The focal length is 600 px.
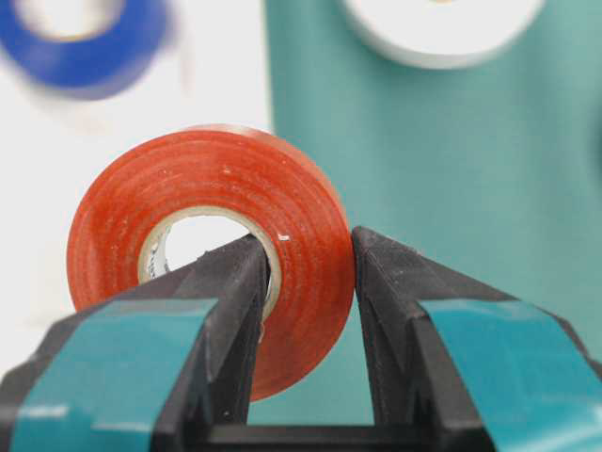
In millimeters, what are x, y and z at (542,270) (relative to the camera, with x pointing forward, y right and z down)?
(238, 100, 20)

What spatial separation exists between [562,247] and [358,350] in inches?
3.58

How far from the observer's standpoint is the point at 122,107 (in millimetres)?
249

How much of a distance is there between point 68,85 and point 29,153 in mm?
37

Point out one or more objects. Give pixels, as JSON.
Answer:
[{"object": "red tape roll", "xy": [306, 221]}]

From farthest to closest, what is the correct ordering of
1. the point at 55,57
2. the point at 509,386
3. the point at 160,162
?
1. the point at 55,57
2. the point at 160,162
3. the point at 509,386

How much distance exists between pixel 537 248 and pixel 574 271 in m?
0.017

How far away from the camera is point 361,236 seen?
13.4 cm

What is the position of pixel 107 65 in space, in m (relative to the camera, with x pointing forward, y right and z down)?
(0.233, -0.072, -0.061)

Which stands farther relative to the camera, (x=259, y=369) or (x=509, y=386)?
(x=259, y=369)

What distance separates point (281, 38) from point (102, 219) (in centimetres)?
14.6

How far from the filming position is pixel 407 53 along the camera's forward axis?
23.5 cm

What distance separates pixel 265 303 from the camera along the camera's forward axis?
0.136 metres

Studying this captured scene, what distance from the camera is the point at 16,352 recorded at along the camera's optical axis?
0.245 m

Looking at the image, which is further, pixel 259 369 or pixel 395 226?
pixel 395 226

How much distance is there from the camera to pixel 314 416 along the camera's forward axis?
0.239m

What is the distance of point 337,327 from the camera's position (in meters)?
0.139

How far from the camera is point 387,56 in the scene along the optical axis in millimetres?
247
